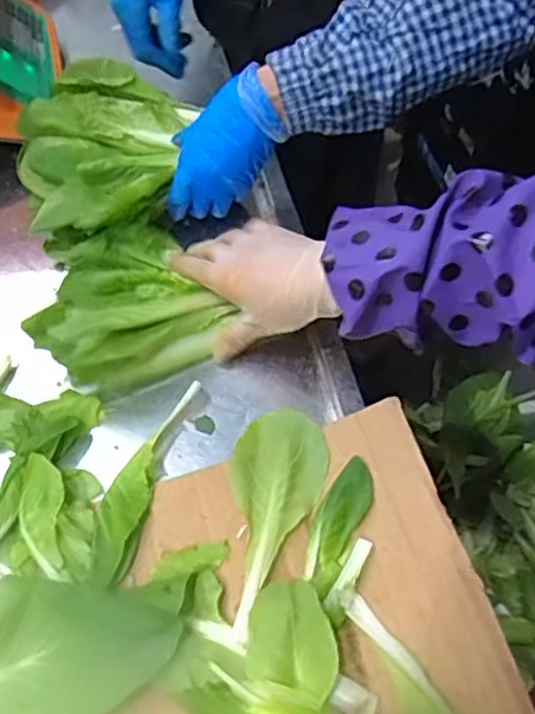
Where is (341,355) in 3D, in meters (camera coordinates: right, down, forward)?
(0.056, 0.000, 0.536)

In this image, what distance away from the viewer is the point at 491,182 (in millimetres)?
435

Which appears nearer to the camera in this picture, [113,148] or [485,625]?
[485,625]

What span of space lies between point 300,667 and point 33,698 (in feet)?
0.54

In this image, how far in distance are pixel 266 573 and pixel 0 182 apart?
0.48 metres

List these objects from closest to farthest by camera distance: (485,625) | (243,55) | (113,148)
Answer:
(485,625)
(113,148)
(243,55)

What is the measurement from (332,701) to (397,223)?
0.29 meters

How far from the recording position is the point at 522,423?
1.04 metres

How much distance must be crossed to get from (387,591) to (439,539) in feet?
0.15

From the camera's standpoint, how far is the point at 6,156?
2.286ft

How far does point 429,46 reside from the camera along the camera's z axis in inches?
20.39

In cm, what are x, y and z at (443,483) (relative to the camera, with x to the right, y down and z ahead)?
(25.1, 18.3, 100.6)

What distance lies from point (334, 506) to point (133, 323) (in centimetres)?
19.4

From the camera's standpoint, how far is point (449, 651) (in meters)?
0.41

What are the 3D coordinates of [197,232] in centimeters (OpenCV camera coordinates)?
(-6.6, -11.4, 63.8)

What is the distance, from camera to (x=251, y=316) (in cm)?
51.1

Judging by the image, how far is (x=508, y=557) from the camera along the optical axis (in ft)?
3.07

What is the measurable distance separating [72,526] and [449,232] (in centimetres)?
30.8

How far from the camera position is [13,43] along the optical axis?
2.272 ft

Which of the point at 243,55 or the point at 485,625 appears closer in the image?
the point at 485,625

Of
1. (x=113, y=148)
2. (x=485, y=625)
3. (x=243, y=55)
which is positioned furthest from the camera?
(x=243, y=55)

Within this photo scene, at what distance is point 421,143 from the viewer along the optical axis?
1396mm
